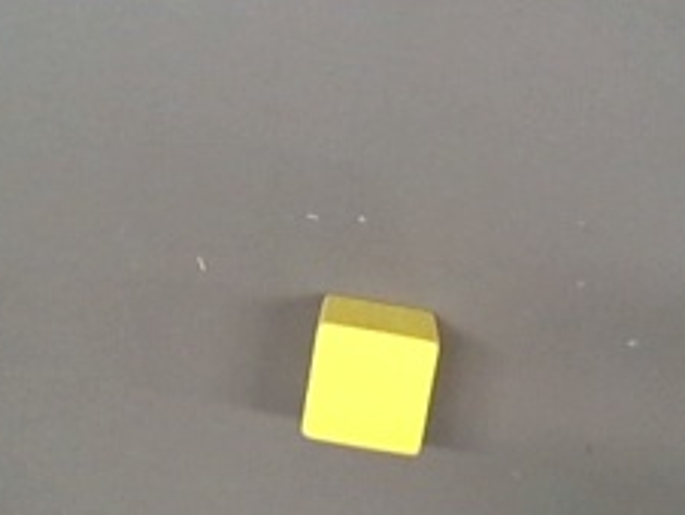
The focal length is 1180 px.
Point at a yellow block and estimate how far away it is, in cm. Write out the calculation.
Location: (374, 374)
Opposite edges: (360, 445), (384, 305)
Apparent span = √((384 - 360)² + (445 - 305)²) = 142 px
Physical span ≈ 5.9 cm
Depth = focal length · physical span / apparent span = 1180 · 5.9 / 142 = 49.0 cm
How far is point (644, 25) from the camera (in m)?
0.487
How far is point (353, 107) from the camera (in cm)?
50.1
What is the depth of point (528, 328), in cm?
51.5
